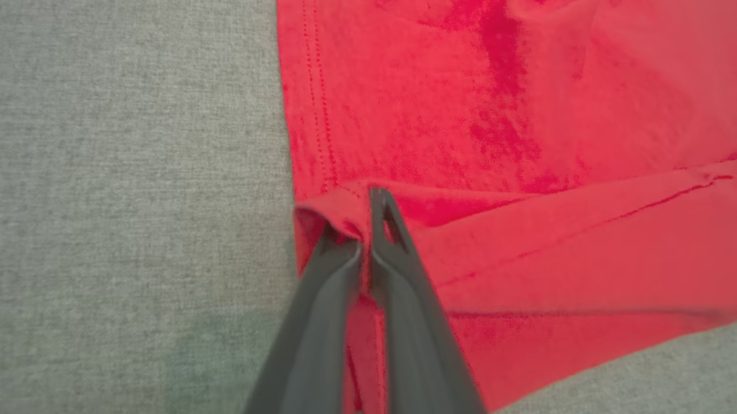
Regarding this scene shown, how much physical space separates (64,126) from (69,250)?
0.145 feet

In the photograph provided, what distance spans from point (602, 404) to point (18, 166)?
0.751 ft

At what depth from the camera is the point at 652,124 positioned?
0.617ft

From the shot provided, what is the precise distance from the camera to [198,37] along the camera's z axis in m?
0.139

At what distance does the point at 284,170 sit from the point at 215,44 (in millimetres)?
61

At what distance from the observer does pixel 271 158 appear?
0.134 m

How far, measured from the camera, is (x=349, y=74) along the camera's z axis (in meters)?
0.155

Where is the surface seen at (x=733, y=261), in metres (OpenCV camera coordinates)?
(0.180, 0.027, 0.179)

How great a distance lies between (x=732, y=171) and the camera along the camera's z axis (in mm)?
193

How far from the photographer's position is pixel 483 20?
0.585 feet

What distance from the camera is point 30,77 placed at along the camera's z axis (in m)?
0.118

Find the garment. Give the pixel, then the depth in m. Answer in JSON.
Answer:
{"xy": [509, 74], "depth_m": 0.171}

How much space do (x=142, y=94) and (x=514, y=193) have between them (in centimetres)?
15.4

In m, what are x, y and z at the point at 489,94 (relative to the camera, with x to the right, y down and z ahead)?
(0.057, -0.053, 0.169)

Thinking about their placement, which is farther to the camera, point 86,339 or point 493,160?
point 493,160

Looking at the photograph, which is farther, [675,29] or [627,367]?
[675,29]

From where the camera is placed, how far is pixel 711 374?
165mm

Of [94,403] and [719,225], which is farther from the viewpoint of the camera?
[719,225]
